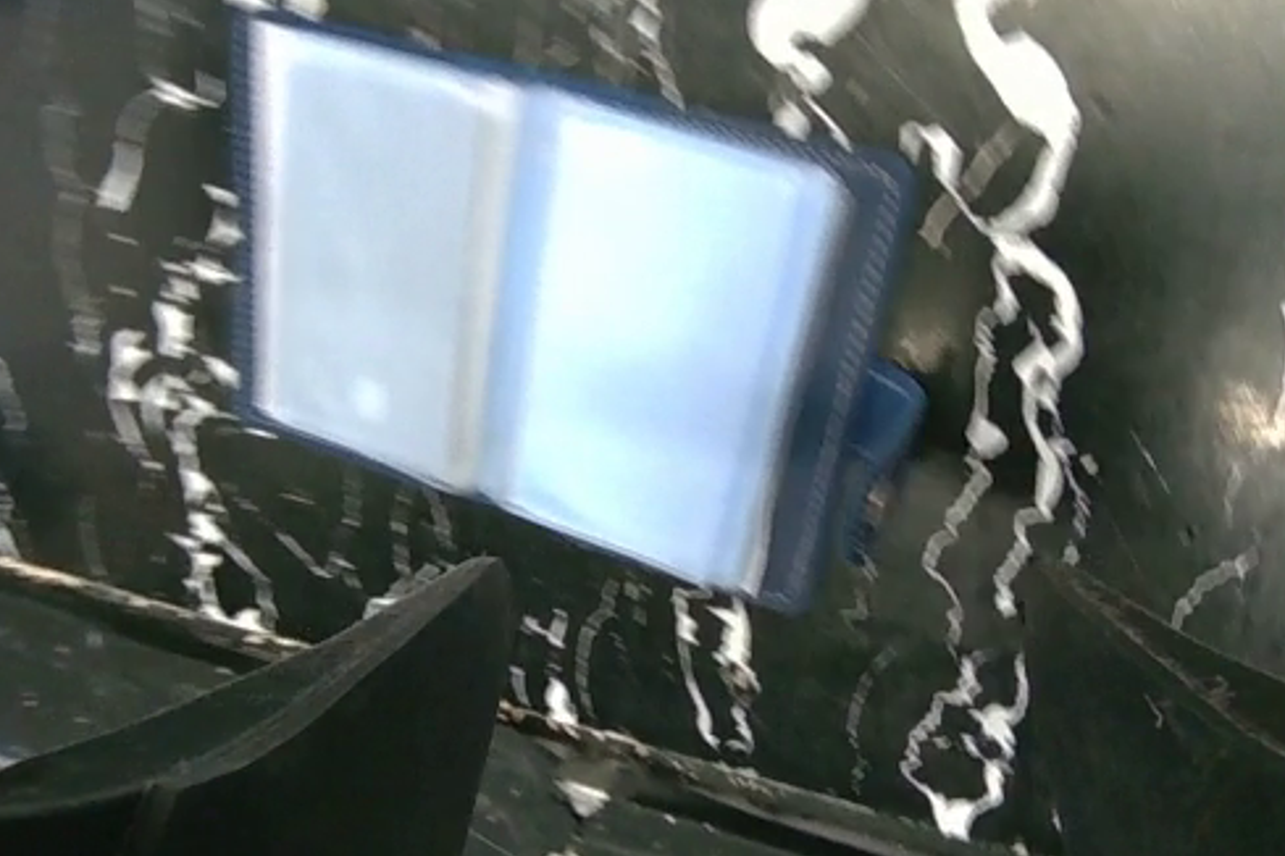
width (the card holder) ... 10.0 cm.
